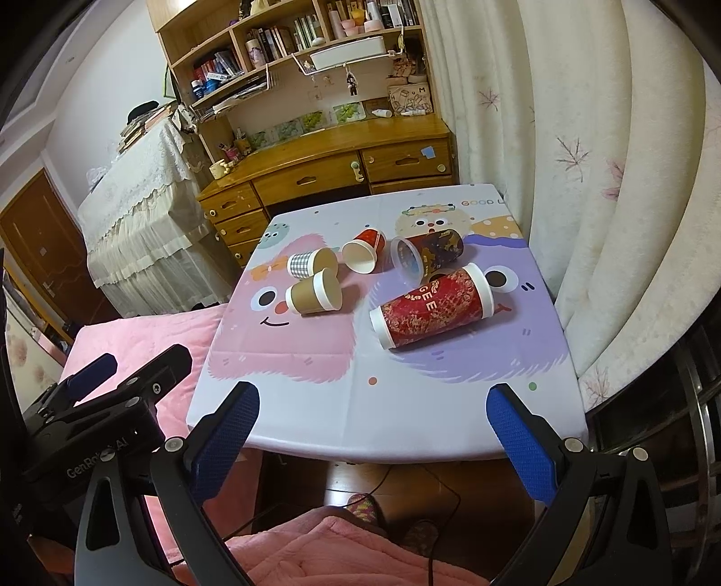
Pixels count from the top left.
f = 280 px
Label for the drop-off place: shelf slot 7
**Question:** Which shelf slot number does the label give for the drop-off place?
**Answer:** The label gives shelf slot 7.

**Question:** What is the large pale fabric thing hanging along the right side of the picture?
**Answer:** It is a curtain with a leaf pattern.

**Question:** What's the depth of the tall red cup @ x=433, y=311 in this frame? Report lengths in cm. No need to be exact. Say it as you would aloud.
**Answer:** thirty-seven centimetres

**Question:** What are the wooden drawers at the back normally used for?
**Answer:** Storing things

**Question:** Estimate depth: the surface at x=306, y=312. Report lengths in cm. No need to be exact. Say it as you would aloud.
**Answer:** forty-nine centimetres

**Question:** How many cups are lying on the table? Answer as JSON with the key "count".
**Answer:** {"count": 5}

